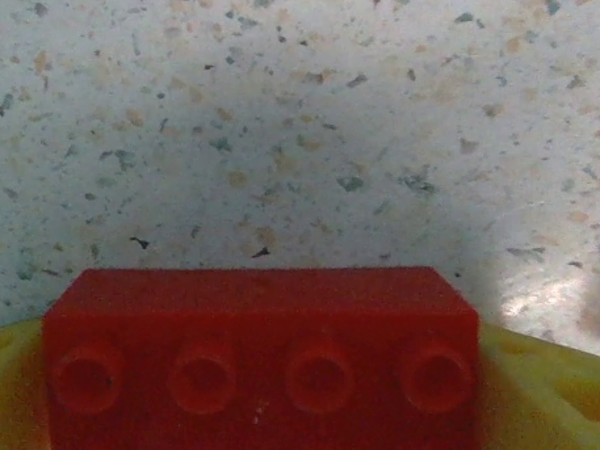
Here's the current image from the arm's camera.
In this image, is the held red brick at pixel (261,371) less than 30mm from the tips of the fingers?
Yes.
